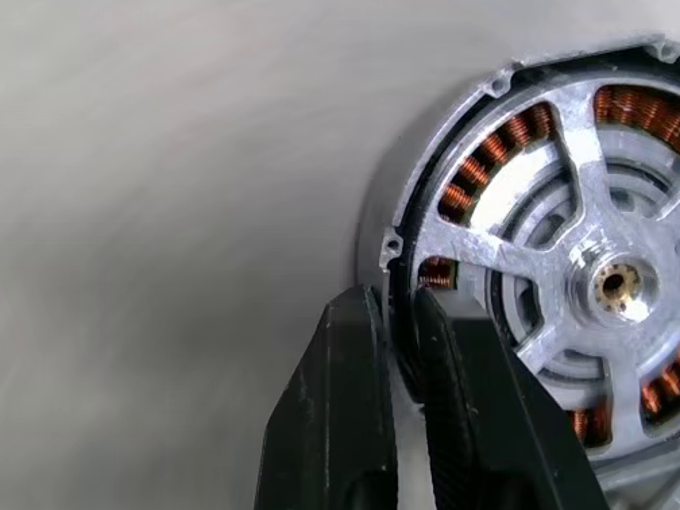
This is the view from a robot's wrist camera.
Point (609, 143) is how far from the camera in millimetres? 101 mm
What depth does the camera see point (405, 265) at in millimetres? 98 mm
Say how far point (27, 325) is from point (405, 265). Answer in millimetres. 66 mm
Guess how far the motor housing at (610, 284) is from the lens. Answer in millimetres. 104 mm
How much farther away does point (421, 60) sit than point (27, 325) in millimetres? 30 mm
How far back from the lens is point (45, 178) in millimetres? 87 mm
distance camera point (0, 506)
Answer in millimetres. 87 mm
